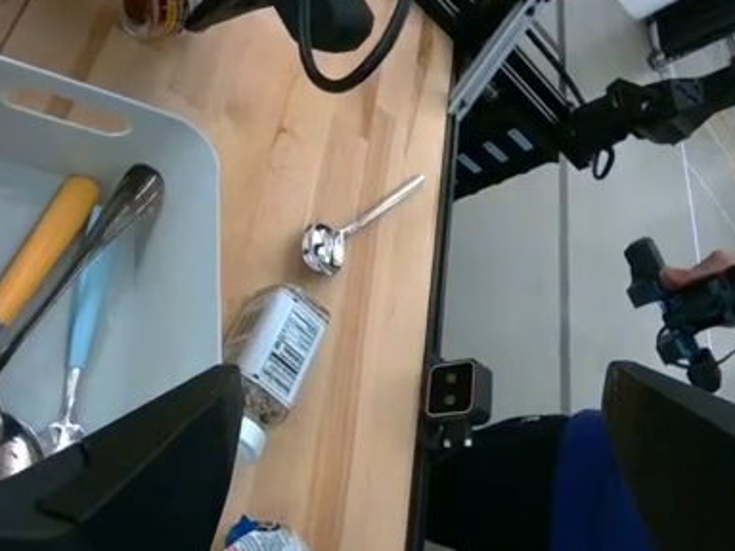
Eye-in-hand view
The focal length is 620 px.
| camera depth of the spot at [718, 416] | 0.08 m |
| range the spot at [517, 383] to the spot at [471, 54] | 1.63 m |
| camera range to the spot at [471, 54] | 0.71 m |
| measured distance the spot at [573, 213] to the spot at [563, 291] | 0.45 m |
| the spot at [680, 35] or the spot at [617, 412] farther away | the spot at [680, 35] |
| the spot at [563, 291] camera range | 2.56 m |
| the spot at [573, 213] depth from viewpoint | 2.81 m |
| depth at the spot at [517, 383] | 2.16 m |
